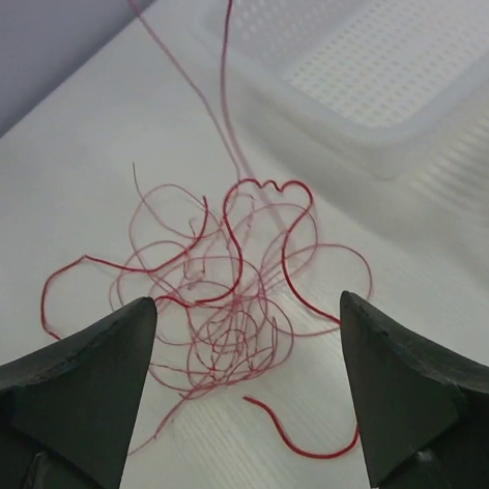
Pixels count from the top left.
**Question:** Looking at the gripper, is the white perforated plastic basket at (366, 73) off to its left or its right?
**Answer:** Right, judging by the image.

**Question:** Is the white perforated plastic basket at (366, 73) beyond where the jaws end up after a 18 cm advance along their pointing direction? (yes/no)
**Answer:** Yes.

